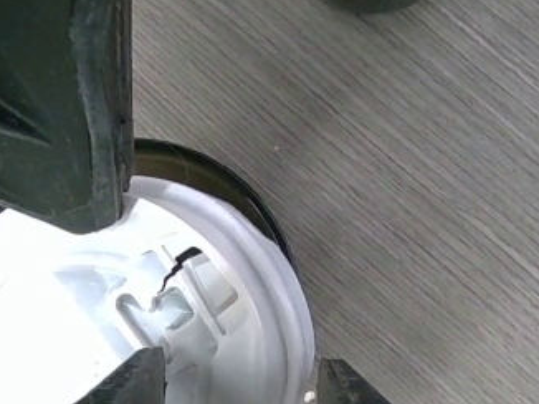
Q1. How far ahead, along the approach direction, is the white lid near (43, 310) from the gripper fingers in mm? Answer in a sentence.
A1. Depth-wise, along the approach, the white lid lies in front of the fingers by 13 millimetres.

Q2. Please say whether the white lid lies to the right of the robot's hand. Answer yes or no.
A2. no

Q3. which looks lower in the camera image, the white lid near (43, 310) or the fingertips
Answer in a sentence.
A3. In the camera image, the fingertips appear lower than the white lid near (43, 310).

